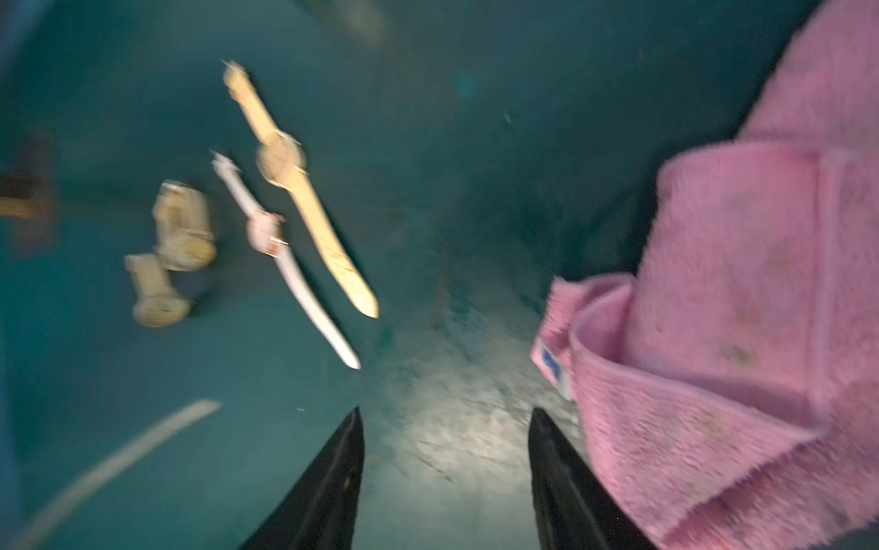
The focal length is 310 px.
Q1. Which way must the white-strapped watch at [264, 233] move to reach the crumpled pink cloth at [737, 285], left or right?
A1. Right

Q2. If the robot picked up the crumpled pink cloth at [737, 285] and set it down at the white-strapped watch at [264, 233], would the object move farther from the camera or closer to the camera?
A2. Farther

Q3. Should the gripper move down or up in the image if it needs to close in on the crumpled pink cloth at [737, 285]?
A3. Up

